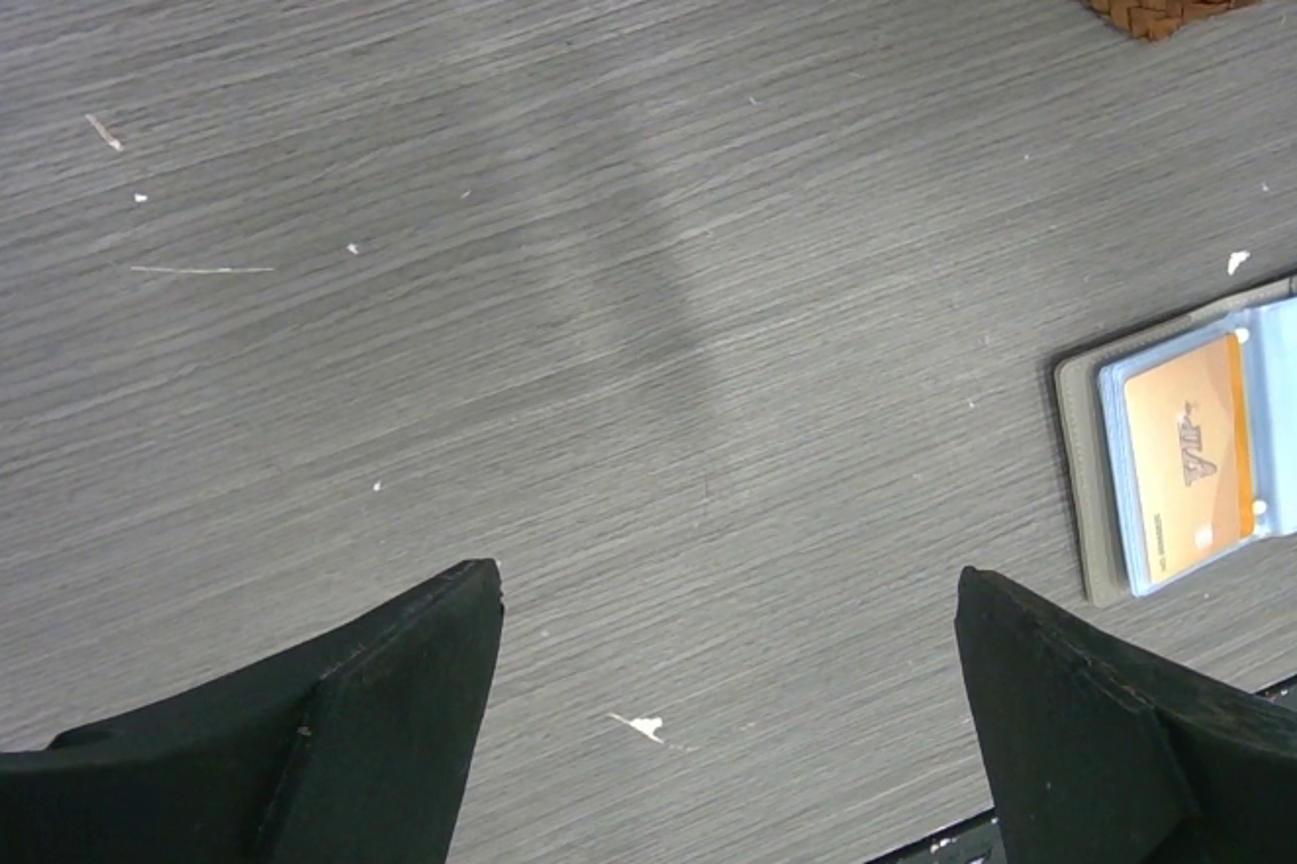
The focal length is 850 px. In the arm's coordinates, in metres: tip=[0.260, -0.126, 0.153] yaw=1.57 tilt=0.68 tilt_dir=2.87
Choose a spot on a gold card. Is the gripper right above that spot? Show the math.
Gold card: pixel (1188, 410)
Spot straight below the gripper: (638, 436)
Gap right in the picture ≈ 0.202 m
Gap up in the picture ≈ 0.004 m
Picture right, in the arm's axes = (cos(yaw), sin(yaw)) = (cos(1.57), sin(1.57)) = (0.001, 1.000)
Picture up, in the arm's axes = (-sin(yaw), cos(yaw)) = (-1.000, 0.001)
Move = gap right × picture right + gap up × picture up = 0.202 × (0.001, 1.000) + 0.004 × (-1.000, 0.001) = (-0.004, 0.202) m
Target = tip + move = (0.260, -0.126) + (-0.004, 0.202) = (0.256, 0.076) m
Length of the move = √((-0.004)² + 0.202²) = 0.202 m
Lined up (within 0.02 m)? 0.202 ≥ 0.02, so no
